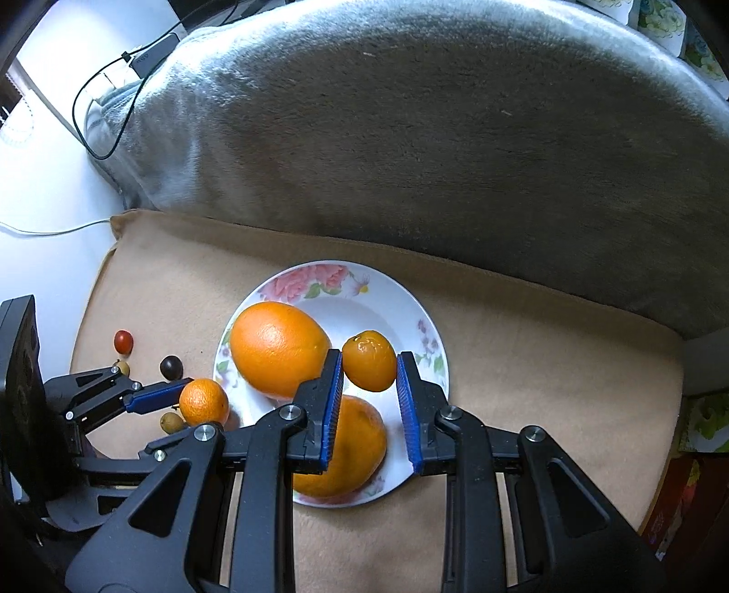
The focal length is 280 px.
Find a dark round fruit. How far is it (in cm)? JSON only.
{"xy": [171, 367], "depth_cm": 22.9}
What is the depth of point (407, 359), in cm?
11.2
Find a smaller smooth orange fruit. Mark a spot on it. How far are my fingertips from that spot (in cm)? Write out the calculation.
Where the fingertips would meet: pixel (369, 365), depth ≈ 12.9 cm
Smaller smooth orange fruit: pixel (369, 365), depth ≈ 11.3 cm
Ahead = object depth - fingertip depth = 11.3 - 12.9 = -1.6 cm
Right of the fingertips ≈ 0.0 cm
Down from the fingertips ≈ -0.5 cm
Distance = √(ahead² + right² + down²) = √((-1.6)² + 0.0² + (-0.5)²) = 1.7 cm
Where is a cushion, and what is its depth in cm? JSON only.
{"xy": [524, 365], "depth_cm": 17.2}
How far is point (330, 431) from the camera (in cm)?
7.4
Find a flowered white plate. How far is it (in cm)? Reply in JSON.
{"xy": [401, 297], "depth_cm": 18.8}
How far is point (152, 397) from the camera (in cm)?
13.8
